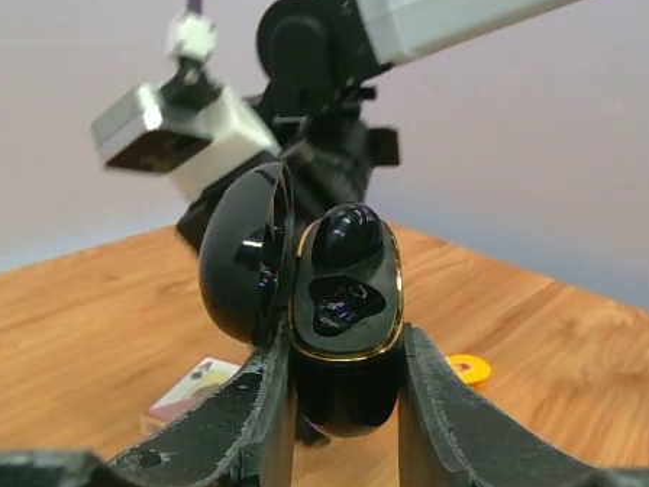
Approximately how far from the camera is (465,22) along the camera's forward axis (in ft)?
1.085

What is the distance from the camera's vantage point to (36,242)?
2.412 feet

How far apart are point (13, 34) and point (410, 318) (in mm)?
500

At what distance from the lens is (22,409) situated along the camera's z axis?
48.6cm

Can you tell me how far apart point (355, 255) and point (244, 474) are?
6.5cm

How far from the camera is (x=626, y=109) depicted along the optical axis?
0.719 meters

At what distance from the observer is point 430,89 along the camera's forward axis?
2.899 ft

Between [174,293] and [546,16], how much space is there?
546 mm

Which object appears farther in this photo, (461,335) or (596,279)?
(596,279)

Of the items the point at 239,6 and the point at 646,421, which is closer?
the point at 646,421

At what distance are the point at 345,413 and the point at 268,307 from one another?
2.5 cm

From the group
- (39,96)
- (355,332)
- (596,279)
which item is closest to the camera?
(355,332)

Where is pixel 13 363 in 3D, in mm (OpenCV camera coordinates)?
(-264, 102, 542)

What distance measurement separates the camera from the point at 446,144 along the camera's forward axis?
2.910 feet

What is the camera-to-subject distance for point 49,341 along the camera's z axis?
577mm

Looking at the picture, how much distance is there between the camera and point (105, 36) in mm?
729

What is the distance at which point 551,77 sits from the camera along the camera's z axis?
30.27 inches

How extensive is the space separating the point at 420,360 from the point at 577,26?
0.740 metres

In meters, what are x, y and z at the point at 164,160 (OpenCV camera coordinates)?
(-0.075, -0.039, 0.302)

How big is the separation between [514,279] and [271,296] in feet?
2.309

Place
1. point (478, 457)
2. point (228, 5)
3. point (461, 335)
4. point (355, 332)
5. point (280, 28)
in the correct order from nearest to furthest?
point (478, 457) → point (355, 332) → point (280, 28) → point (461, 335) → point (228, 5)

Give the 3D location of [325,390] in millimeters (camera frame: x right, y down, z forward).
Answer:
(0, 27, 116)

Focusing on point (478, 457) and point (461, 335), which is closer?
point (478, 457)
